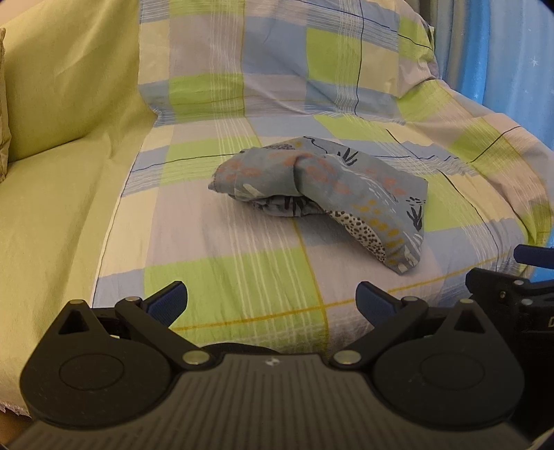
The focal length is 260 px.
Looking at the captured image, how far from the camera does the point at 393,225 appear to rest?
251 millimetres

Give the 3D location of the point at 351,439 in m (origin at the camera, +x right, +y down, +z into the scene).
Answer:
(0.014, 0.040, 0.034)

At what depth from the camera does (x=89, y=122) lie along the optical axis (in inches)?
21.75

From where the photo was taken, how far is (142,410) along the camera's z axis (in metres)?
0.039

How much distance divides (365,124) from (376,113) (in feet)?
0.292

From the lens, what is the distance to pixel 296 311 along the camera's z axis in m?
0.225

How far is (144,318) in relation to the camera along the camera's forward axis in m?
0.077

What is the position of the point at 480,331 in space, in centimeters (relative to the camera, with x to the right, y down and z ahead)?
(7.1, 3.7, 6.3)

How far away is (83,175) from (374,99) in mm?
743

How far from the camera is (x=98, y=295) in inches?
8.31

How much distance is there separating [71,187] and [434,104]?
0.927 meters

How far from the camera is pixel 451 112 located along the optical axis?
0.553 m

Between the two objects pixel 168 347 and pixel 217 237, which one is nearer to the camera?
pixel 168 347

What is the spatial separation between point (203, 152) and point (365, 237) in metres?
0.321

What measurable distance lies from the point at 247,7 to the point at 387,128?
0.480 m

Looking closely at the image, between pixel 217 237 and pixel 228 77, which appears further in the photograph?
pixel 228 77

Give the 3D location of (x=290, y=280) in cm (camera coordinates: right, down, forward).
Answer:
(1.6, 5.3, 24.5)

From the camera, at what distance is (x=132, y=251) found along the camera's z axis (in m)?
0.256

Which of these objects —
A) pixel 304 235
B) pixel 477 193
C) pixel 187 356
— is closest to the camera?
pixel 187 356

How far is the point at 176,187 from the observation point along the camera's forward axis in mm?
349

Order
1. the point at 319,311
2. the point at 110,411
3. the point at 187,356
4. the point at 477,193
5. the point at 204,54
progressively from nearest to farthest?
the point at 110,411, the point at 187,356, the point at 319,311, the point at 477,193, the point at 204,54

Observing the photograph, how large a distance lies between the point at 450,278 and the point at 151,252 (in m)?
0.353

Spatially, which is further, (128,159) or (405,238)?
(128,159)
